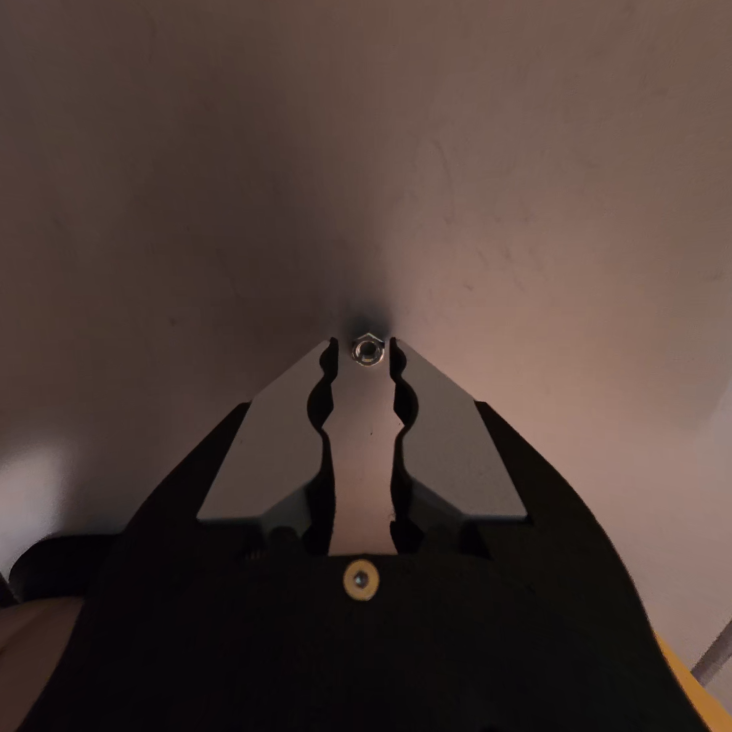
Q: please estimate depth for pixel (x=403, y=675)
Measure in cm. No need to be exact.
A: 4 cm
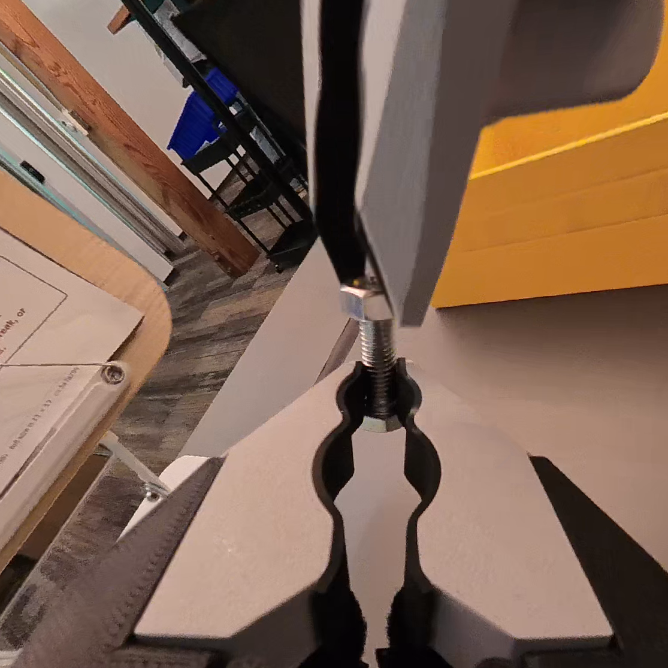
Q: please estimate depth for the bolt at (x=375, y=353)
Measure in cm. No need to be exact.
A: 13 cm
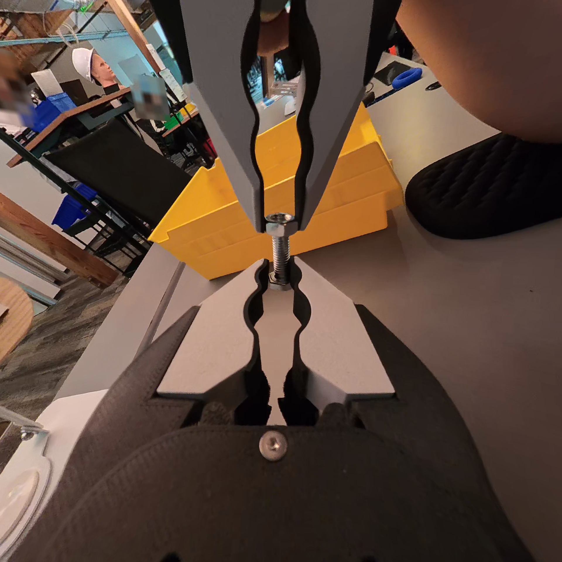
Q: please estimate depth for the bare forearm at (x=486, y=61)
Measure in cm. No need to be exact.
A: 17 cm
